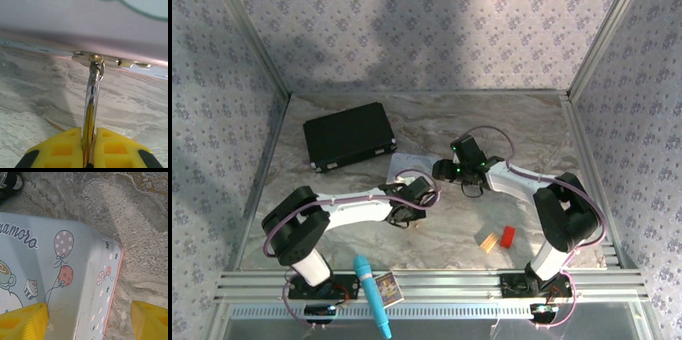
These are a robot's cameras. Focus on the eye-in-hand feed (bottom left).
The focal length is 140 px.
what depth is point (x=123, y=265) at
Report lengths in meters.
0.141
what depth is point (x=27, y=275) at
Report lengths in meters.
0.104
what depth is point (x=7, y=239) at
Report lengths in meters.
0.116
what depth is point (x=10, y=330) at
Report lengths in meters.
0.061
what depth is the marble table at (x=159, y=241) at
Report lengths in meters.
0.125
